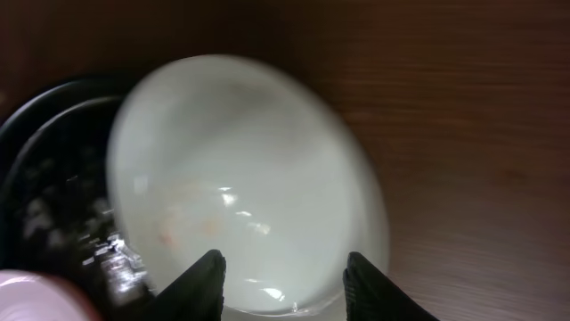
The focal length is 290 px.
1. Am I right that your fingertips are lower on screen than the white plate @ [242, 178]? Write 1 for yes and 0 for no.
1
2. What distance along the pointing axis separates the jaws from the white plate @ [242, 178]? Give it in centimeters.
9.9 centimeters
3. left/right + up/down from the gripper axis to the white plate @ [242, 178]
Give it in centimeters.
left 2.7 centimeters, down 2.1 centimeters
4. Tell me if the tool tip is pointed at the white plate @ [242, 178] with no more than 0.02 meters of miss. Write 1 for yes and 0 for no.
0
